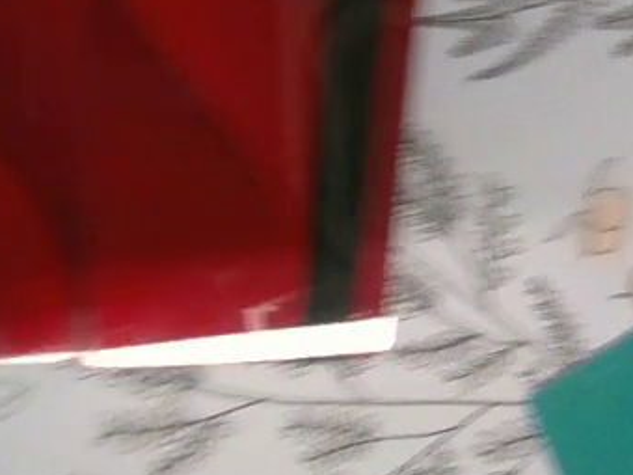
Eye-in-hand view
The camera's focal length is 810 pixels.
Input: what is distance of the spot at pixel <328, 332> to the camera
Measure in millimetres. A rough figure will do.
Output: 149 millimeters.
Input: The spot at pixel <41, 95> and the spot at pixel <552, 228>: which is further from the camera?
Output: The spot at pixel <552, 228>.
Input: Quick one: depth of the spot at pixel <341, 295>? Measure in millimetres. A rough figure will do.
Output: 148 millimeters.
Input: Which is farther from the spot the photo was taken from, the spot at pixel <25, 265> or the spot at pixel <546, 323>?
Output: The spot at pixel <546, 323>.
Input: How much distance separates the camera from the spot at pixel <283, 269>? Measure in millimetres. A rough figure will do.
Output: 144 millimeters.
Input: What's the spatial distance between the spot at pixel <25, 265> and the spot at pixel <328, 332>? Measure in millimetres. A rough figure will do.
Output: 54 millimeters.
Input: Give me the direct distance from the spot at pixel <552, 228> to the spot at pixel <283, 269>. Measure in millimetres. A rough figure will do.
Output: 53 millimeters.
